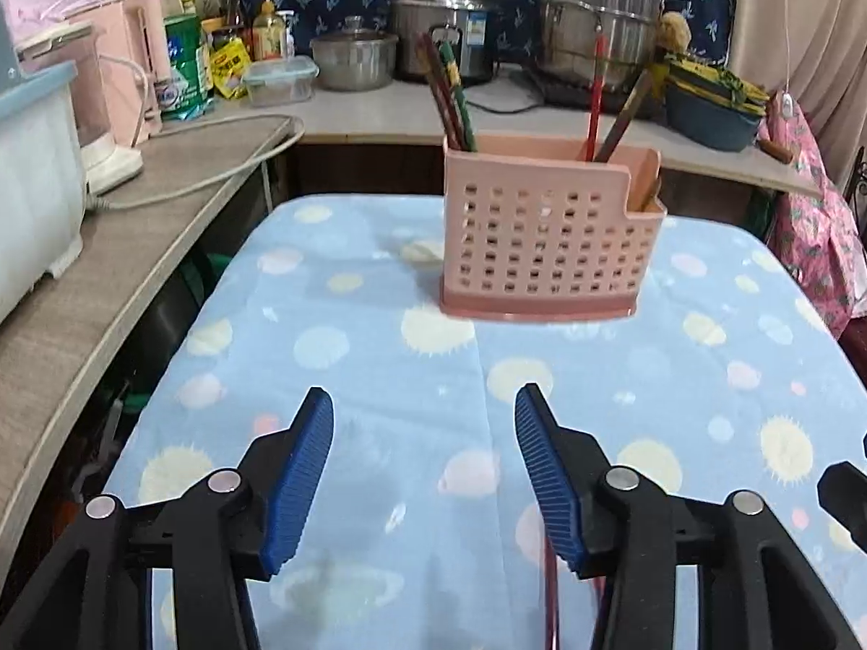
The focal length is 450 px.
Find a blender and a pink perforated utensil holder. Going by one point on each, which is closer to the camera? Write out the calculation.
Blender: at (96, 120), depth ≈ 48.2 cm
Pink perforated utensil holder: at (548, 243), depth ≈ 33.6 cm
Comparison: 33.6 < 48.2
Closer to the camera: pink perforated utensil holder
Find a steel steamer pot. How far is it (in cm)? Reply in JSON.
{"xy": [602, 5], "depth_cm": 68.6}
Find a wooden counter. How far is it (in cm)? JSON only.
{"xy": [60, 330], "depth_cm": 26.0}
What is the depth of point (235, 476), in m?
0.074
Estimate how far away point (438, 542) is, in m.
0.226
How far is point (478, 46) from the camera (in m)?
0.864
